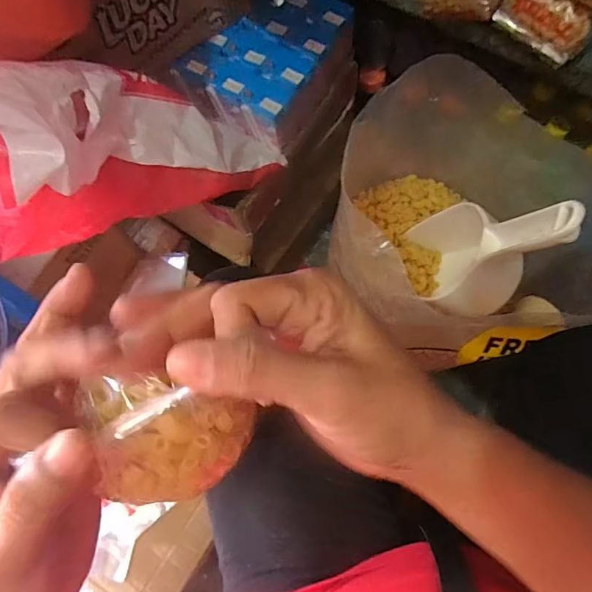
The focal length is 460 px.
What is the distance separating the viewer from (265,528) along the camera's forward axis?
1.170ft

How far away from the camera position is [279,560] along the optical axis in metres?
0.354

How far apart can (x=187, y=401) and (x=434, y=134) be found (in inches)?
24.65

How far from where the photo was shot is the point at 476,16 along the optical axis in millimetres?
451

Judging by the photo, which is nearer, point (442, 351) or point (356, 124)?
point (442, 351)

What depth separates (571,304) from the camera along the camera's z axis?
0.362 m

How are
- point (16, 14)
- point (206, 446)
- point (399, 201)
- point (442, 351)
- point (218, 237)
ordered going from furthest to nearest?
point (218, 237)
point (399, 201)
point (442, 351)
point (16, 14)
point (206, 446)

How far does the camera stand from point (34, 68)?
35.3 cm

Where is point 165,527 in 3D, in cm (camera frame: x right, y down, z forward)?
(-15.0, 26.7, 52.9)

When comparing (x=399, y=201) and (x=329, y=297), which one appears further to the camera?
(x=399, y=201)

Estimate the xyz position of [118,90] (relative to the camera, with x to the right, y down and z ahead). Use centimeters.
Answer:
(-15.2, -17.7, 40.7)

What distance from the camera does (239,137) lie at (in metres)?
0.516

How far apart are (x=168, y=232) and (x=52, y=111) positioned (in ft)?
1.043

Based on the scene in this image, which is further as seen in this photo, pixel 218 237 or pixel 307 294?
pixel 218 237

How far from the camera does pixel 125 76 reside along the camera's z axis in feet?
1.343

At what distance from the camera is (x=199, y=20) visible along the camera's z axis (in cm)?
49.7

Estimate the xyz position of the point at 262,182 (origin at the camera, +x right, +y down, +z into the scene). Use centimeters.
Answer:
(-3.8, -13.2, 53.8)

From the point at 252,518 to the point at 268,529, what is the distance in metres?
0.015

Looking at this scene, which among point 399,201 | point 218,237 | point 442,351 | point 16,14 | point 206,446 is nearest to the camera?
point 206,446

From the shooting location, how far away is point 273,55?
0.514 metres

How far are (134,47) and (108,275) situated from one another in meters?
0.261

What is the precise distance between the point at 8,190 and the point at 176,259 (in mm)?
290

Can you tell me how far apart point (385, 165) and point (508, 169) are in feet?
0.588
